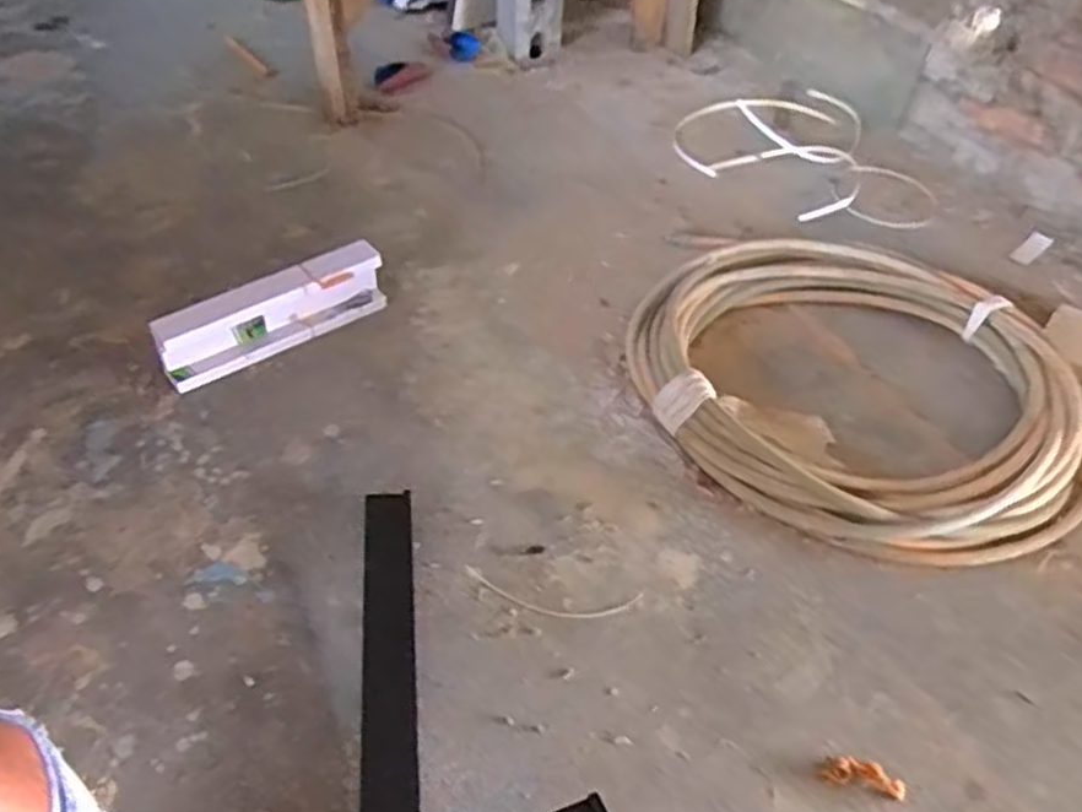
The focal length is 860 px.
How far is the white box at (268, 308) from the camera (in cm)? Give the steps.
Endpoints: (157, 353), (382, 265)
Physical span ≈ 28.6 cm
Span in pixels = √((382 − 157)² + (353 − 265)²) = 242 px
Depth = focal length × physical span / span in pixels = 860 × 28.6 / 242 = 101.6 cm
